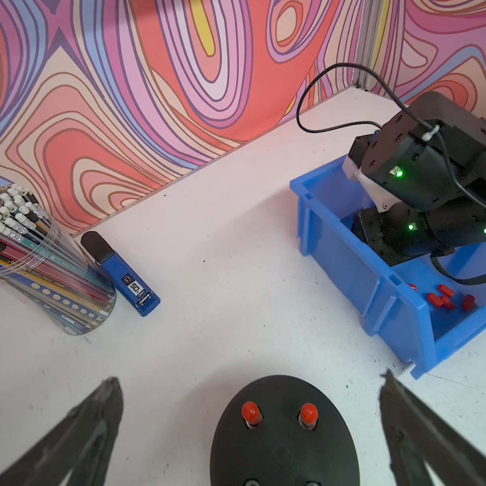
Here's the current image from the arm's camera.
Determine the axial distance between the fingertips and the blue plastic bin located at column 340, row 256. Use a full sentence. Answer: Ignoring sideways offset, the blue plastic bin located at column 340, row 256 is ahead of the fingertips along the gripper's axis by 22.7 cm.
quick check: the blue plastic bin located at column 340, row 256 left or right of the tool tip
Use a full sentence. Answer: The side of the gripper that the blue plastic bin located at column 340, row 256 is on is the right.
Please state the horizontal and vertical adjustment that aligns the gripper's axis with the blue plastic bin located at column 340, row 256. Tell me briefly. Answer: Move 11.5 cm to the right and 8.2 cm down.
